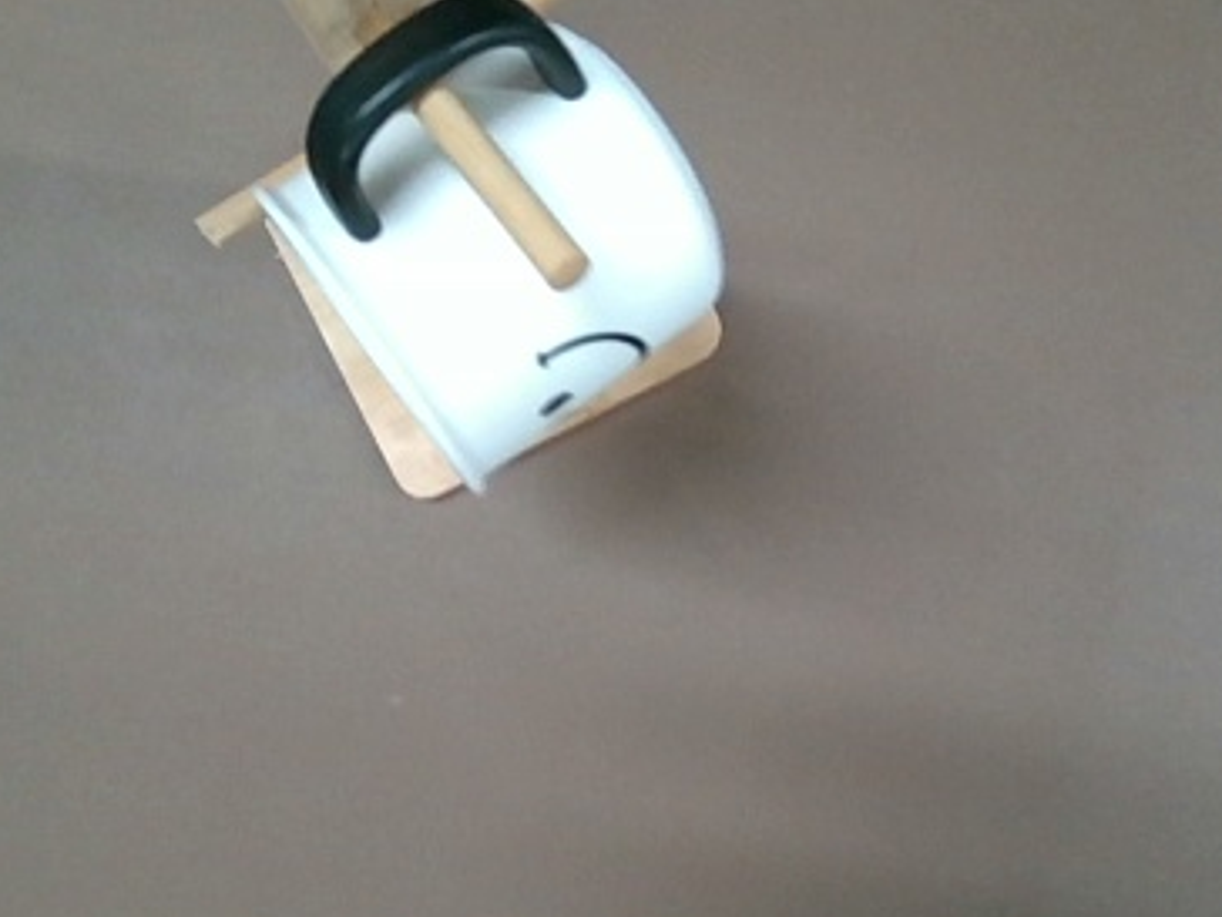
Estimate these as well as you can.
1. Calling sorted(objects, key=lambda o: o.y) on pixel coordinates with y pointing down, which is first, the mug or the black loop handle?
the black loop handle
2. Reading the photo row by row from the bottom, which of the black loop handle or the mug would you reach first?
the mug
